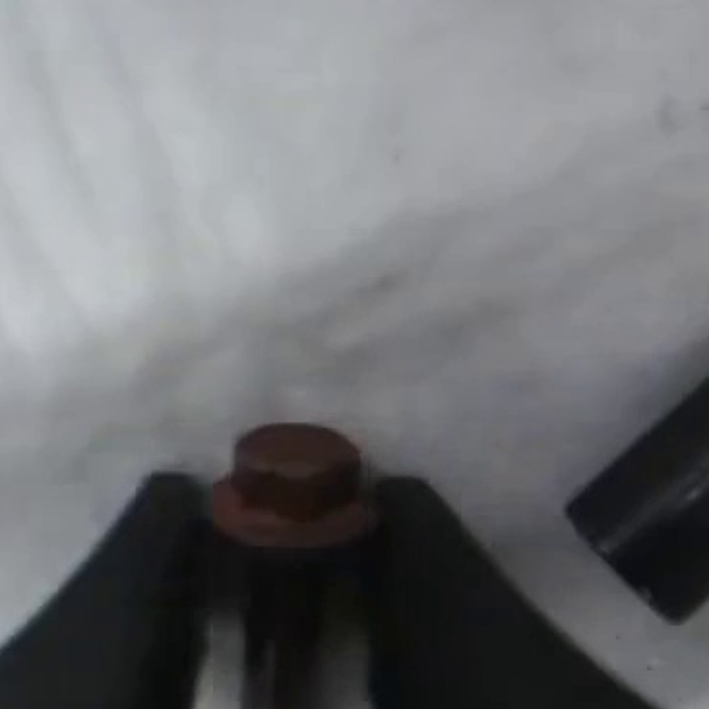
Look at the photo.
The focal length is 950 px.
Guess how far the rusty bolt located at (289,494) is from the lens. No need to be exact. around 11 cm
